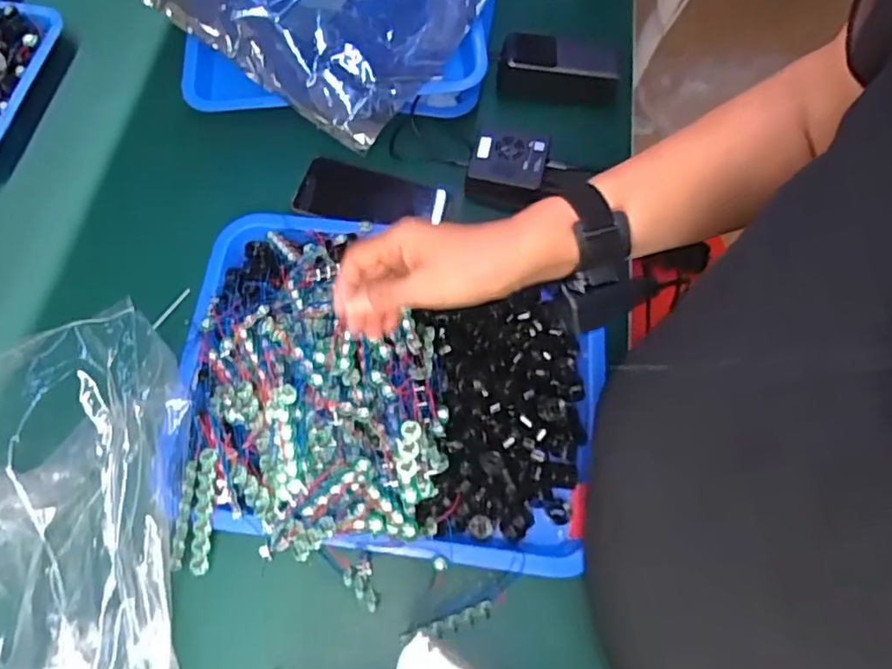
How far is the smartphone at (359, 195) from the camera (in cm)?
69.9
